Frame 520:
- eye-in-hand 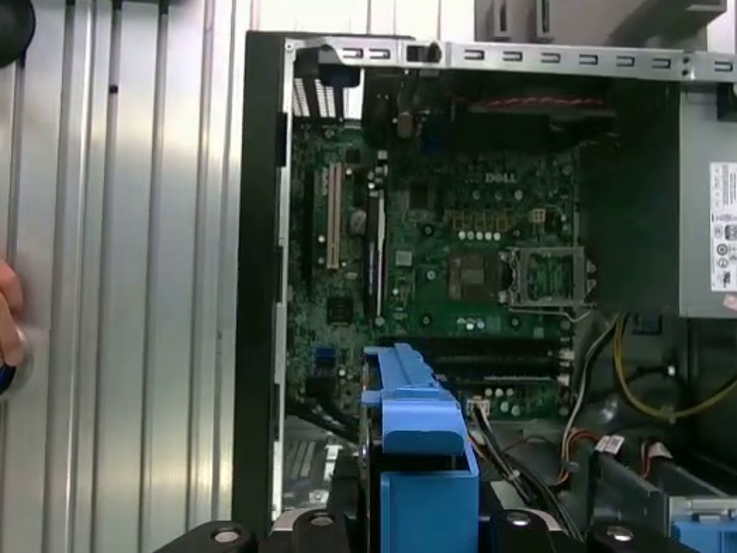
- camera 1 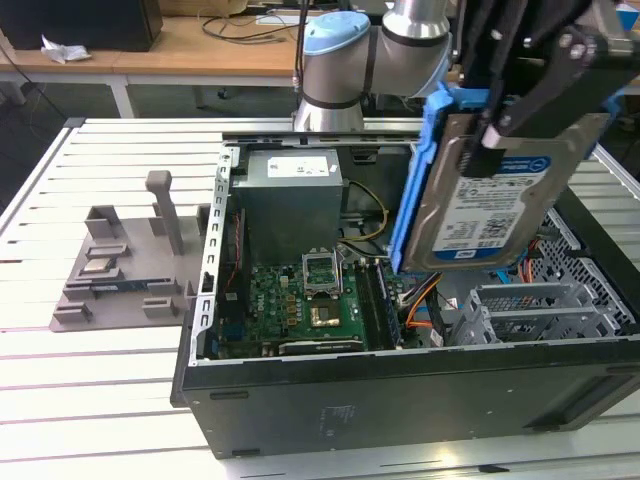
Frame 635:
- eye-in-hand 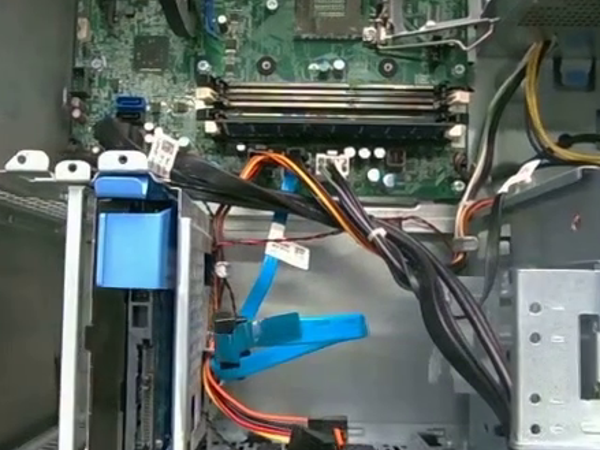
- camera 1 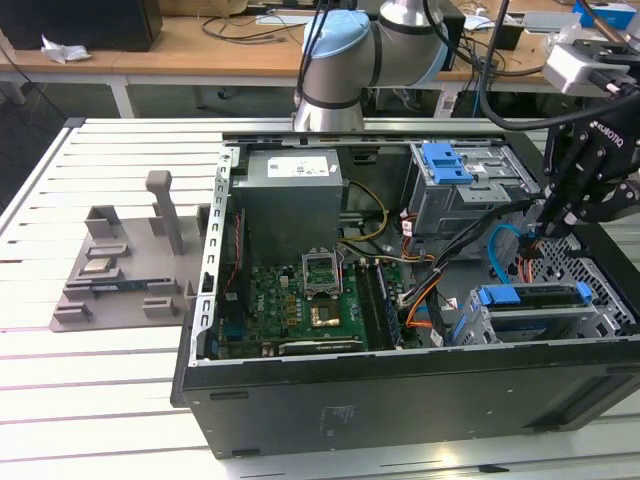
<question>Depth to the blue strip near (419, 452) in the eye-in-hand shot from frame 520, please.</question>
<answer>roughly 12.4 centimeters</answer>
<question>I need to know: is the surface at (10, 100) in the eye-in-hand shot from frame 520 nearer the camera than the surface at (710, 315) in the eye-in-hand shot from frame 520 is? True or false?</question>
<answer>false</answer>
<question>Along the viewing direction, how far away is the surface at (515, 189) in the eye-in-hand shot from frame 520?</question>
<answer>roughly 46.9 centimeters</answer>
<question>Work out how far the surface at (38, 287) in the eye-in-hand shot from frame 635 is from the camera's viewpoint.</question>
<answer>roughly 29.3 centimeters</answer>
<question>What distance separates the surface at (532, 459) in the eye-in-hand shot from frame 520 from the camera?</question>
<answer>roughly 46.6 centimeters</answer>
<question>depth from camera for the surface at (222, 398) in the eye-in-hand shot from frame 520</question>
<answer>roughly 47.7 centimeters</answer>
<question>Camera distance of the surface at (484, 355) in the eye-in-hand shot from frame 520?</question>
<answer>roughly 45.9 centimeters</answer>
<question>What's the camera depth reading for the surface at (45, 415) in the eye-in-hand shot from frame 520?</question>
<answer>roughly 47.2 centimeters</answer>
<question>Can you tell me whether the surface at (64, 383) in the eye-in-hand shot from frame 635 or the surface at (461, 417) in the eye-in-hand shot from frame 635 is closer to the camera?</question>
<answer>the surface at (64, 383) in the eye-in-hand shot from frame 635</answer>
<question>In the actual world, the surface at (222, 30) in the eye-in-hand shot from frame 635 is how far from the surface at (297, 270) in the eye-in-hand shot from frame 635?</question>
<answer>roughly 15.5 centimeters</answer>
